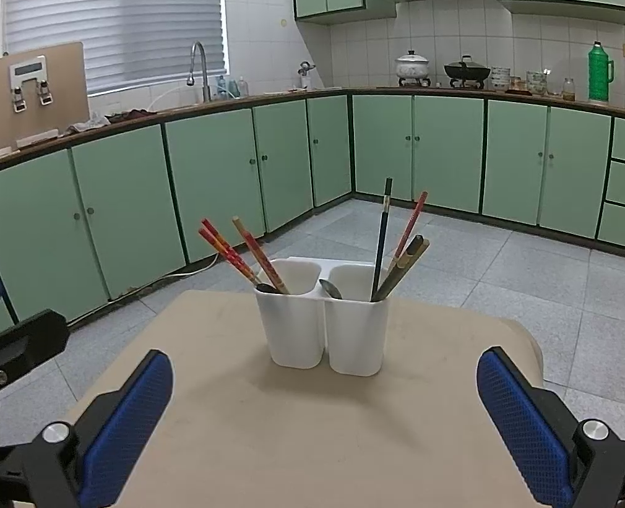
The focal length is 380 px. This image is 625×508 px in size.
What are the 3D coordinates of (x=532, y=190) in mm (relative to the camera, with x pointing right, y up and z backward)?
(1205, 343, -1812)

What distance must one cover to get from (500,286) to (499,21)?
5.854ft

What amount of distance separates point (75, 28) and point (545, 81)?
252.2cm

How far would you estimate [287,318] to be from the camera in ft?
1.350

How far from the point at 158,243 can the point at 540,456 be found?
1.708m

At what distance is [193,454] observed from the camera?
34.2cm

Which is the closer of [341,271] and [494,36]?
[341,271]

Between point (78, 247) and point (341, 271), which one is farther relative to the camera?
point (78, 247)

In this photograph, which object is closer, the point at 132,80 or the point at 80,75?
the point at 80,75

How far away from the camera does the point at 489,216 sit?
2.060 meters

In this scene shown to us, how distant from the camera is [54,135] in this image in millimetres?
1257

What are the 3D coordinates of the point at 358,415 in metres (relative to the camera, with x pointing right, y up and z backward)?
(0.049, -0.175, -0.383)

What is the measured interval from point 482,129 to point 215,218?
1.509m

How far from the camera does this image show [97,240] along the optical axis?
1.377 meters

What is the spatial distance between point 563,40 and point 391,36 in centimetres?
130.0

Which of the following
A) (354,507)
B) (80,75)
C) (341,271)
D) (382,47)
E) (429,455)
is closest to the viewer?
(354,507)

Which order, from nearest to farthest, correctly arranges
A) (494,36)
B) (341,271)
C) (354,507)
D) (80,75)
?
(354,507), (341,271), (80,75), (494,36)

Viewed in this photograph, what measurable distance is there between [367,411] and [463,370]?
131 millimetres

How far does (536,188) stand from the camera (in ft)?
5.875

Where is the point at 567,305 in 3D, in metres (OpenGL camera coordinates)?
(1.031, -0.220, -1.282)

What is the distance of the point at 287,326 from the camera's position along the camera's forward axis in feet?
1.373

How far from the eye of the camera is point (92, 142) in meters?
1.255

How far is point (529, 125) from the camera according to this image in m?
1.683
